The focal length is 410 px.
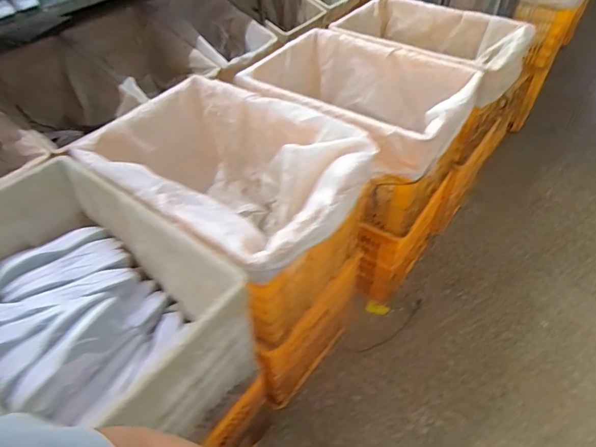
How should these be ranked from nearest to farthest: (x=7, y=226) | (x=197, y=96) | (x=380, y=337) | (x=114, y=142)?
(x=7, y=226), (x=114, y=142), (x=197, y=96), (x=380, y=337)

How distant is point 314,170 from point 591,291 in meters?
1.44

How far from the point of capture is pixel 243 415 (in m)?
1.09

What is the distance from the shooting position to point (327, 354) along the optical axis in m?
1.52

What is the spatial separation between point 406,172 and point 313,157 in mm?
304

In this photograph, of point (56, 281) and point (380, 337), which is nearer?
point (56, 281)

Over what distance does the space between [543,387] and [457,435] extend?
0.37 m

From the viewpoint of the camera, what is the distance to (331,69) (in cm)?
158.8

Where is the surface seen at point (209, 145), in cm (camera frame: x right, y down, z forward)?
(-29.9, -26.3, 137.7)

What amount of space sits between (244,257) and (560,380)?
1313 millimetres

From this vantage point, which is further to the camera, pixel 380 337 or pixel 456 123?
pixel 380 337

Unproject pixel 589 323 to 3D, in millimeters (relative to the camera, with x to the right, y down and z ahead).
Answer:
(1143, 393, 1597)

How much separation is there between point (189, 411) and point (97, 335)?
10.22 inches

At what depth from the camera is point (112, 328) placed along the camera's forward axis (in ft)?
2.96

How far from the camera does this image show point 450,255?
6.058 feet

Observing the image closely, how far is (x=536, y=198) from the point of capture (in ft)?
6.97

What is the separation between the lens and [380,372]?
1478 millimetres

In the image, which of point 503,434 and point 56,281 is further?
point 503,434

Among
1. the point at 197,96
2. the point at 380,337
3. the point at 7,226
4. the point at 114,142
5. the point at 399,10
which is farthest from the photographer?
the point at 399,10

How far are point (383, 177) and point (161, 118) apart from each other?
686mm

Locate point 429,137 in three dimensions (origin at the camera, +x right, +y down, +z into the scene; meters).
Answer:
(0.358, -0.235, 1.106)

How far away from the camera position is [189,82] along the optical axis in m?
1.25

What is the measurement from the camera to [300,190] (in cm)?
111.8
